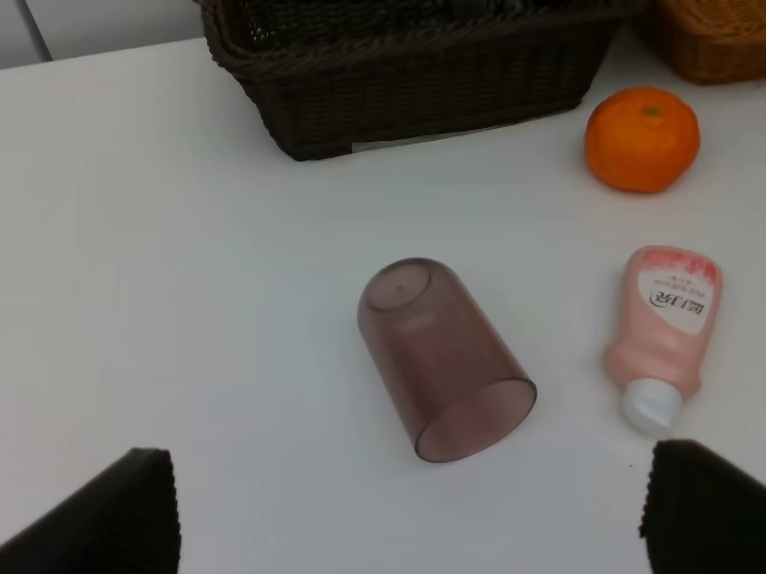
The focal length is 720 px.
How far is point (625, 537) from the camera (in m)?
0.33
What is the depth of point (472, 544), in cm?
33.2
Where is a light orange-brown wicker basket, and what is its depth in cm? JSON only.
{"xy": [711, 41], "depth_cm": 47.1}
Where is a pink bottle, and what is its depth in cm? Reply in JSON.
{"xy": [674, 286], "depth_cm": 37.4}
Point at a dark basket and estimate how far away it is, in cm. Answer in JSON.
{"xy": [339, 74], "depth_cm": 43.7}
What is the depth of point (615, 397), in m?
0.38
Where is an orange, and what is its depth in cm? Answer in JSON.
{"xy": [642, 136], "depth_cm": 43.8}
